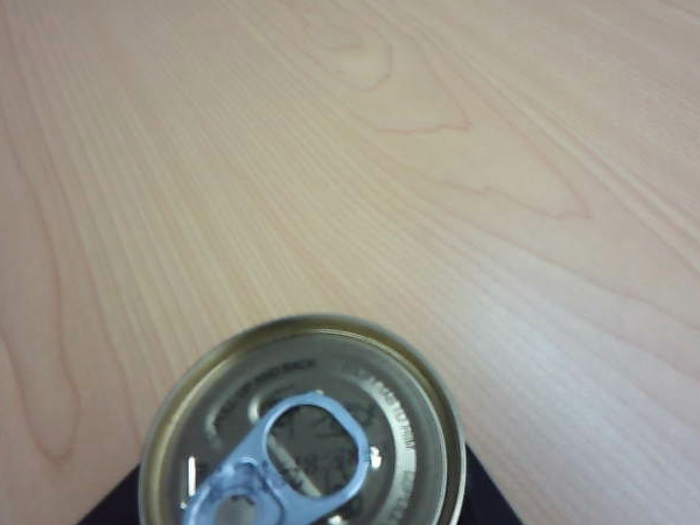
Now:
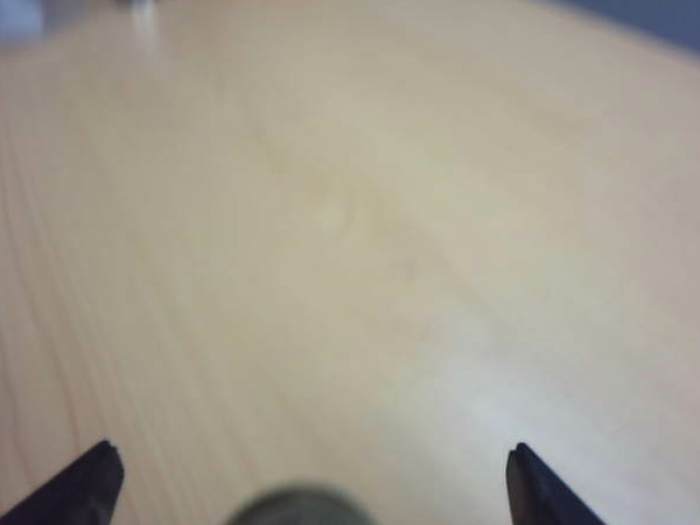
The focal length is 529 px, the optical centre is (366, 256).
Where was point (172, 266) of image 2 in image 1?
[176, 124]
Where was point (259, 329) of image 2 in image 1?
[277, 193]
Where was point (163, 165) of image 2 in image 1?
[170, 17]
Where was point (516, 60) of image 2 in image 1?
out of view
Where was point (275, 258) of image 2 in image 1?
[298, 116]
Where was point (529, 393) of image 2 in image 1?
[610, 270]
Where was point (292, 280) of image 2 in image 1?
[317, 141]
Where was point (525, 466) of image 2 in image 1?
on the gripper
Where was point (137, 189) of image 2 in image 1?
[138, 43]
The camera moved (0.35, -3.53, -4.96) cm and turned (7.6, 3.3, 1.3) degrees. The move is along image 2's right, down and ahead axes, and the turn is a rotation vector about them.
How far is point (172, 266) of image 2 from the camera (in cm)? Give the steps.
Match in image 1: (176, 124)
Lens distortion: small
Corrected for the turn = (176, 124) rotated by (-7.6, -3.3, -1.3) degrees = (144, 199)
Shift in y = 199 − 266 = -67 px
Pixels from centre = 199 − 256 = -57 px
Depth = (focal length × move down − pixels from centre × move ahead) ÷ shift = (529 × (-3.53) − (-57) × (-4.96)) ÷ (-67) = (-1867.37 − 282.72) ÷ (-67) = -2150.09 ÷ (-67) = 32.1 cm
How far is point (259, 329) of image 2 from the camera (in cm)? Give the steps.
Match in image 1: (277, 193)
Lens distortion: small
Corrected for the turn = (277, 193) rotated by (-7.6, -3.3, -1.3) degrees = (245, 266)
Shift in y = 266 − 329 = -63 px
Pixels from centre = 266 − 256 = 10 px
Depth = (focal length × move down − pixels from centre × move ahead) ÷ shift = (529 × (-3.53) − 10 × (-4.96)) ÷ (-63) = (-1867.37 − (-49.6)) ÷ (-63) = -1817.77 ÷ (-63) = 28.9 cm
